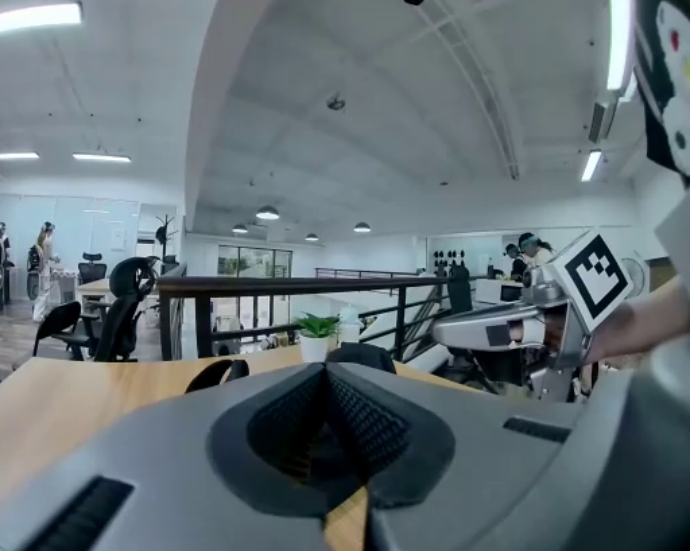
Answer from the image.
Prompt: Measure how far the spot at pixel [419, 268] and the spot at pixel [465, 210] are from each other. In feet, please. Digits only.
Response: 7.7

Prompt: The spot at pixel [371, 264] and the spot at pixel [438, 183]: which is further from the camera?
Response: spot at pixel [371, 264]

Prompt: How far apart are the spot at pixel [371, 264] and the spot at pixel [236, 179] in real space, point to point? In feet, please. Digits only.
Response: 16.3

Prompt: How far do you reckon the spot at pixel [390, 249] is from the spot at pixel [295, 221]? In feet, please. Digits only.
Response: 11.2

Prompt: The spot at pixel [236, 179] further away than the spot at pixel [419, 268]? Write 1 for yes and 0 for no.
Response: 0

